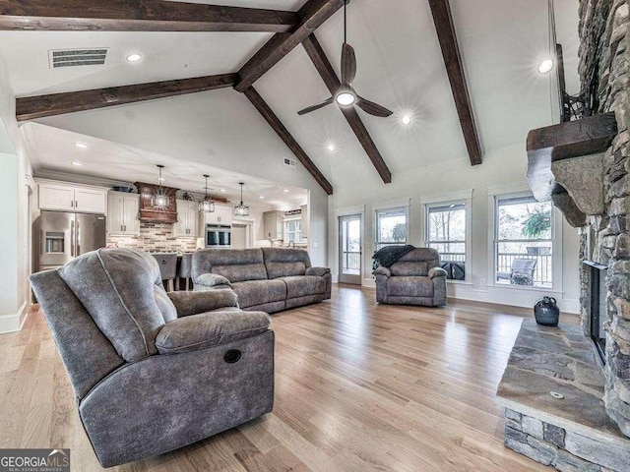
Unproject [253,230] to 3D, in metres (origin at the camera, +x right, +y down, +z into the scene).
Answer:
(-2.19, -0.19, 9.80)

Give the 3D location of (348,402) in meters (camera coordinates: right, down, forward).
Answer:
(0.23, 1.12, 1.84)

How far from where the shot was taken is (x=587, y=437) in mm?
1252

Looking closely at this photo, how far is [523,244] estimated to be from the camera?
4812 mm

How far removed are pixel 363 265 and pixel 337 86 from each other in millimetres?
4211

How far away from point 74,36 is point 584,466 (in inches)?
193

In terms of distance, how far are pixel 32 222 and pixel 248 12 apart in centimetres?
524

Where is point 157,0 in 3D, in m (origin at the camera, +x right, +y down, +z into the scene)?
(-1.57, -2.35, 2.74)

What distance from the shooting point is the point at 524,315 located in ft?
13.4

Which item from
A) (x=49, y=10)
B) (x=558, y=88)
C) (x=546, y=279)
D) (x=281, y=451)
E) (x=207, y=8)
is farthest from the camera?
(x=546, y=279)

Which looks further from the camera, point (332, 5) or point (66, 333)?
point (332, 5)

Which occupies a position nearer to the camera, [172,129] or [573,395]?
[573,395]

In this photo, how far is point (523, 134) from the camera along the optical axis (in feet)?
15.0

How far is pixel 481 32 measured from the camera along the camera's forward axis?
363cm

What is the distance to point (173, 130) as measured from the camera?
4.95m

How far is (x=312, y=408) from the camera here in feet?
5.82

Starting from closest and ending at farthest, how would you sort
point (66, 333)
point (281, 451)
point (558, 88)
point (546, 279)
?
1. point (66, 333)
2. point (281, 451)
3. point (558, 88)
4. point (546, 279)

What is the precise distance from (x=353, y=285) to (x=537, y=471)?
6014 mm

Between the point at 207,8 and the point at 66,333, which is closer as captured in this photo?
the point at 66,333

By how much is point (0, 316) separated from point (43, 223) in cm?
228

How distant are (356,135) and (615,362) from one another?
526 centimetres

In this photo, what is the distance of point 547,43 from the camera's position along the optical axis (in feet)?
11.4

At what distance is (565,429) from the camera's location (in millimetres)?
1304
